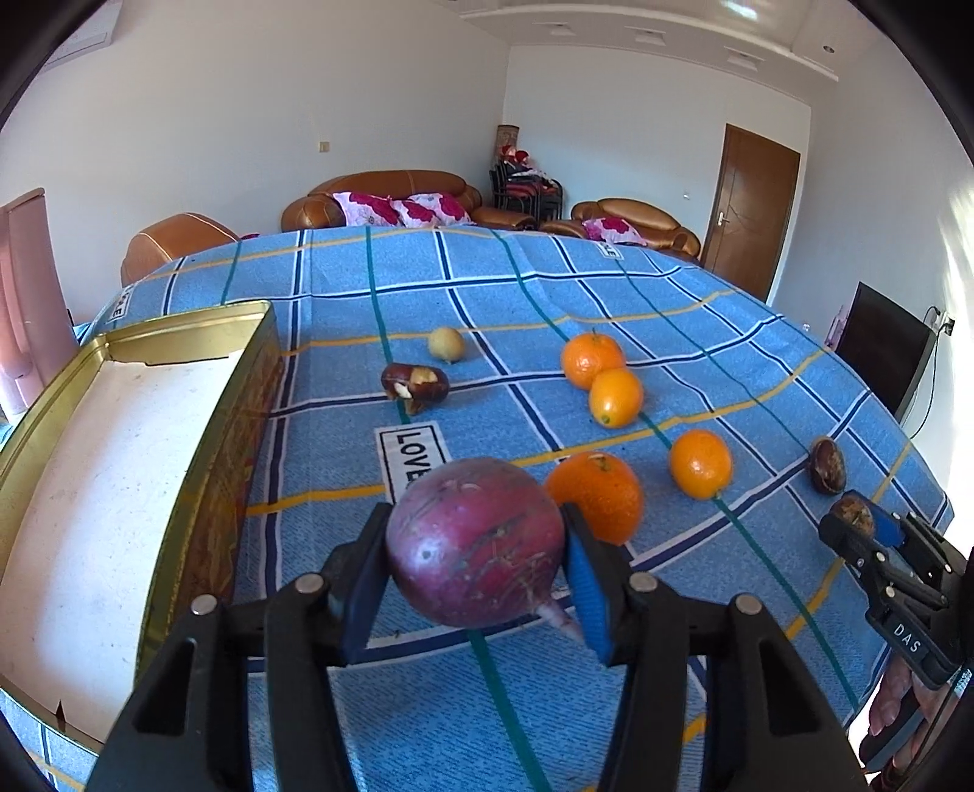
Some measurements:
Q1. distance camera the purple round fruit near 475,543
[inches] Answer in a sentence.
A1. It's about 3.3 inches away.

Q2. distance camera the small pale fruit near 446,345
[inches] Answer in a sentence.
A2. It's about 10.6 inches away.

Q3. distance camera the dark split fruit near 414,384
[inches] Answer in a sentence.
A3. It's about 8.2 inches away.

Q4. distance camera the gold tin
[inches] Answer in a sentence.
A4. It's about 8.7 inches away.

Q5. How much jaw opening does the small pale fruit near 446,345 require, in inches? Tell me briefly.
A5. Just about 1.1 inches.

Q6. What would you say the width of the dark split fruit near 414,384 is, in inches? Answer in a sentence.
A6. I'd estimate 1.5 inches.

